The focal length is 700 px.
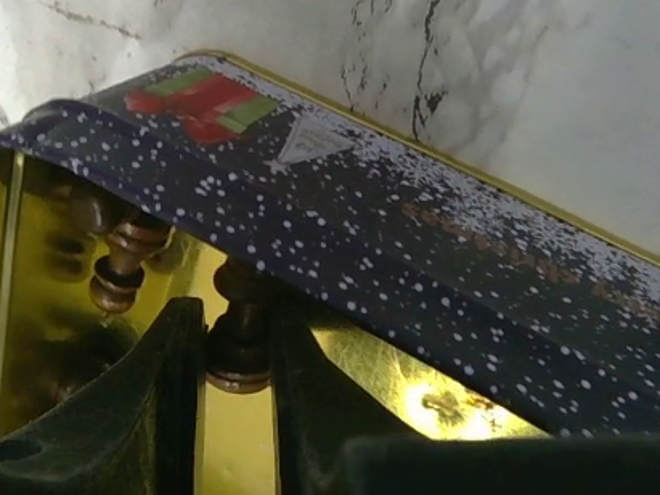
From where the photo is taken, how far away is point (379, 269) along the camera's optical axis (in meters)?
0.09

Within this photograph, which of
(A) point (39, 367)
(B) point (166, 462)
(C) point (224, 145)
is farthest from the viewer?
(A) point (39, 367)

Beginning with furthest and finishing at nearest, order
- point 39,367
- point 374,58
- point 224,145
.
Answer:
point 39,367
point 374,58
point 224,145

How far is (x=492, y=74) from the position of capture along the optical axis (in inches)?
4.77

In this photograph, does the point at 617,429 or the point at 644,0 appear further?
the point at 644,0

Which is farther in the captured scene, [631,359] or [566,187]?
[566,187]

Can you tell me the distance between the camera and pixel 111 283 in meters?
0.15

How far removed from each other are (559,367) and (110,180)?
0.06 metres

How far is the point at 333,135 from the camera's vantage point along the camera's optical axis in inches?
4.81

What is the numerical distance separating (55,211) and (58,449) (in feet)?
0.23

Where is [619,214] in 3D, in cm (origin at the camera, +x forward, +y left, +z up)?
(12.3, -4.9, 0.6)

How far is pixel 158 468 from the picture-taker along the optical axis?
77 mm

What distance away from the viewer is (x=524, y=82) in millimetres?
120

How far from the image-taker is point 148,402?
0.09m

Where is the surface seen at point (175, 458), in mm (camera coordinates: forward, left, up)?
(89, 20, -27)

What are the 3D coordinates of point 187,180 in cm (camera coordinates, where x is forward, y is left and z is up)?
(9.5, 2.0, 0.9)

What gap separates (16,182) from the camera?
0.369ft

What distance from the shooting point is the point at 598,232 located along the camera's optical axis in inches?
4.89

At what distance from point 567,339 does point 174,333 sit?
62 mm

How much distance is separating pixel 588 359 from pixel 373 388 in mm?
71

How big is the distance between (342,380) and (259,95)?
0.182ft
